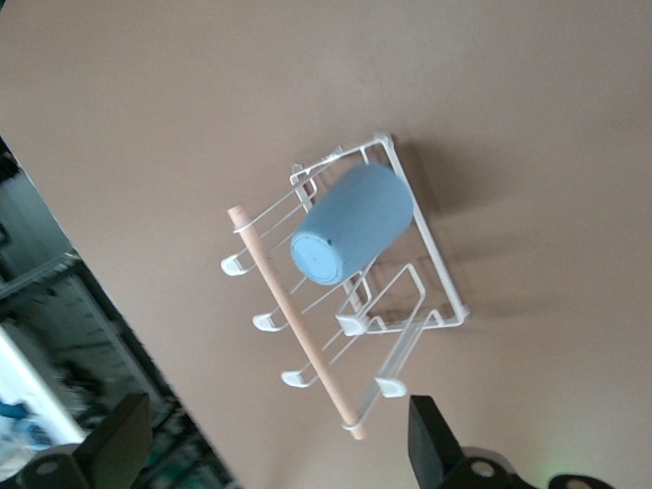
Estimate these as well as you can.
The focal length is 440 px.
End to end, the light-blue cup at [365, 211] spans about 12 cm.
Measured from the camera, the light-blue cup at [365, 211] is 36 cm away.
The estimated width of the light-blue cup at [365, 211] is 7 cm.
